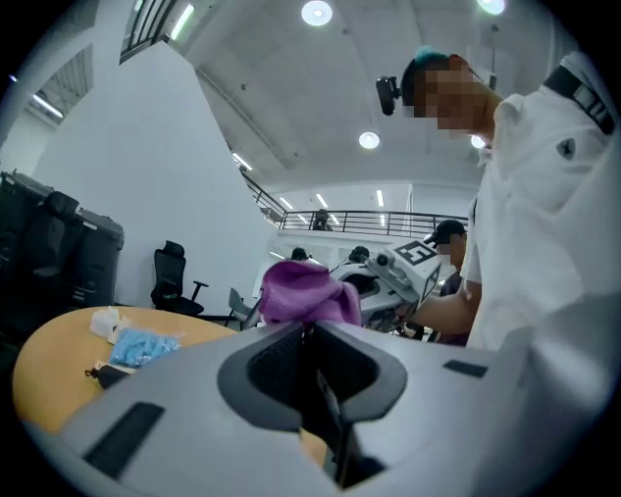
Checking pixel <363, 125> against pixel <221, 224>, the farther from the camera turns out to be pixel <363, 125>.
From where the picture was taken, pixel <298, 188> is about twenty feet away.
distance from pixel <298, 188> to pixel <389, 120> is roughly fourteen feet
The distance between the lens and pixel <371, 164> is fifteen feet.
Relative to the camera, pixel <389, 120> sits at a depth of eleven feet.
The z-distance from the camera to pixel <406, 182> is thirteen feet.
The direct distance between pixel <211, 196> and pixel <406, 182> works out to seventeen feet.
